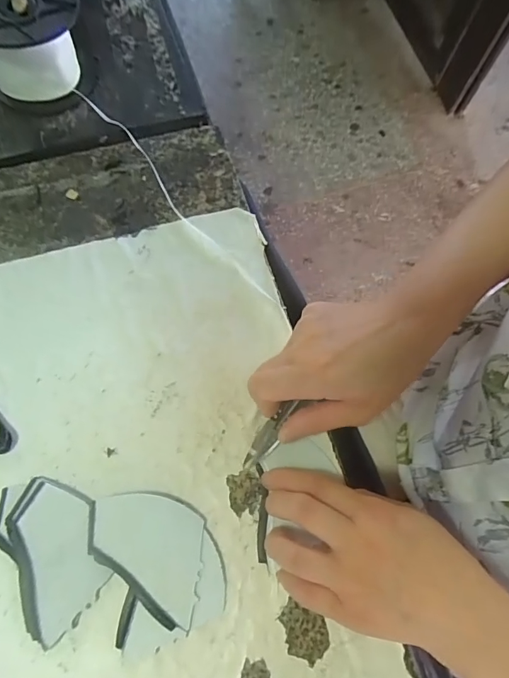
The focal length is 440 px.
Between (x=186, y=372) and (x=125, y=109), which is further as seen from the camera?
(x=125, y=109)

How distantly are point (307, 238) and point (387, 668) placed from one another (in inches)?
45.74

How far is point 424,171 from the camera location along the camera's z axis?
1457 millimetres

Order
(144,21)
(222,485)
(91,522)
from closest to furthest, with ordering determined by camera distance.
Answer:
(91,522) < (222,485) < (144,21)

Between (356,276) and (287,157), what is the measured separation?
18.27 inches

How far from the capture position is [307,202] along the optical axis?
1.360 meters

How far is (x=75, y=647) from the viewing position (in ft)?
0.812

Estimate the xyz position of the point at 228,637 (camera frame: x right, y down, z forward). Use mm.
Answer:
(-17, 190, 256)

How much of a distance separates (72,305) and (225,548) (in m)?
0.214

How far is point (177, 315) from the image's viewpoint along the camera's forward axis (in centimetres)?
34.1

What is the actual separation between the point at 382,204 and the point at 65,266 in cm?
122.8

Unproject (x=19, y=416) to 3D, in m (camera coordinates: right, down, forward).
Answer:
(-0.169, 0.056, 0.302)

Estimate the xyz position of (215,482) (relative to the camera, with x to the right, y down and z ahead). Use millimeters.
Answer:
(-28, 101, 294)

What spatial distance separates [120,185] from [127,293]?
104mm

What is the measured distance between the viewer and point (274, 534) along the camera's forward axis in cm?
25.8

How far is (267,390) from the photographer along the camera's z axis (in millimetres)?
273

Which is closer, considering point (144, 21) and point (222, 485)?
point (222, 485)

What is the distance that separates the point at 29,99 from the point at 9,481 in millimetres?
347

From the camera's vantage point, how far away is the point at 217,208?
1.264ft

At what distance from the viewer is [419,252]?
4.312 ft

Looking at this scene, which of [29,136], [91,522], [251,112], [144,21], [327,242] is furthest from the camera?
[251,112]

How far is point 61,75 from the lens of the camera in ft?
1.331
